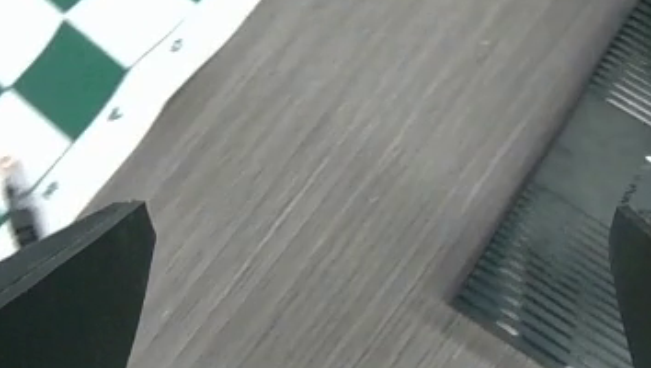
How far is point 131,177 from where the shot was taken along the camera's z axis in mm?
313

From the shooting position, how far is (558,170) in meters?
0.265

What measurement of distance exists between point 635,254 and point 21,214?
238 millimetres

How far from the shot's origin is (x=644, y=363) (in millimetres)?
130

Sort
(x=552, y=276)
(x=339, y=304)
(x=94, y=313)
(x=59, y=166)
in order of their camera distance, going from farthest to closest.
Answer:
(x=59, y=166), (x=339, y=304), (x=552, y=276), (x=94, y=313)

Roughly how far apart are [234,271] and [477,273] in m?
0.092

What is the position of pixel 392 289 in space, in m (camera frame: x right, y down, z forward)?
(0.025, 0.038, 0.292)

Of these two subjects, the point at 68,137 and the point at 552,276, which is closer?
the point at 552,276

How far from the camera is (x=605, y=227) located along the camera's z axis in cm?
26.0

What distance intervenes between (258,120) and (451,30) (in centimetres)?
8.3

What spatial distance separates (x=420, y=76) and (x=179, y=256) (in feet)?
0.373

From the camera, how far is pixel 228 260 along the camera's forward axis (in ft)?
0.992

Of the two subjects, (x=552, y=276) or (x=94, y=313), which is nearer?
(x=94, y=313)

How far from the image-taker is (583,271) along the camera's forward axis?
10.14 inches

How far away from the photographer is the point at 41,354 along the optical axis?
11.1cm

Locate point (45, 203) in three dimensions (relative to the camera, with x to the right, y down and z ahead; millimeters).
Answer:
(-106, 7, 315)

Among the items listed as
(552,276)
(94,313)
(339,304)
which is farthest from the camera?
(339,304)

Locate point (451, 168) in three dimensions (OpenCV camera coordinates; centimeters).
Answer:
(4.8, -0.6, 29.6)

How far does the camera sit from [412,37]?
30.7cm

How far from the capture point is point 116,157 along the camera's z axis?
314mm

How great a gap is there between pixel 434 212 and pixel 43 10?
178 millimetres

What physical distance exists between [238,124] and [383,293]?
8.5cm

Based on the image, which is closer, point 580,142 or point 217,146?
point 580,142
